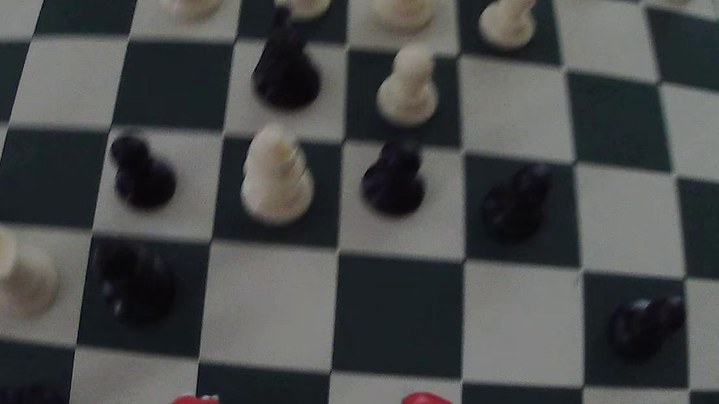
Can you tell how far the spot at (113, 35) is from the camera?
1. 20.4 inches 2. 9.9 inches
2
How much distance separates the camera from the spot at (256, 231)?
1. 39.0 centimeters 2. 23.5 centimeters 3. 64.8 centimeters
2
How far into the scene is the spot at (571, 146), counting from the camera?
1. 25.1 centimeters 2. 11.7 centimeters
1
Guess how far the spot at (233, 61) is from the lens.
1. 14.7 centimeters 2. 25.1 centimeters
2
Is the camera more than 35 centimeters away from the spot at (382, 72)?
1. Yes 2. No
2
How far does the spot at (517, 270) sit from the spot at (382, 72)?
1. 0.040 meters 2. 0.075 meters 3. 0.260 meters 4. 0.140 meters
2
